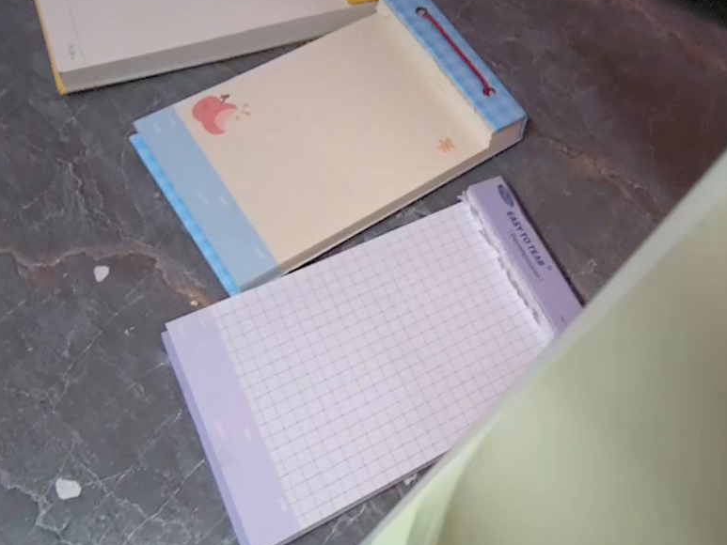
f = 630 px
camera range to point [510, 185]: 29 centimetres
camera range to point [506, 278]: 26 centimetres
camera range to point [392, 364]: 25 centimetres
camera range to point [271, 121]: 31 centimetres
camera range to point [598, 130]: 31 centimetres
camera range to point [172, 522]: 24 centimetres
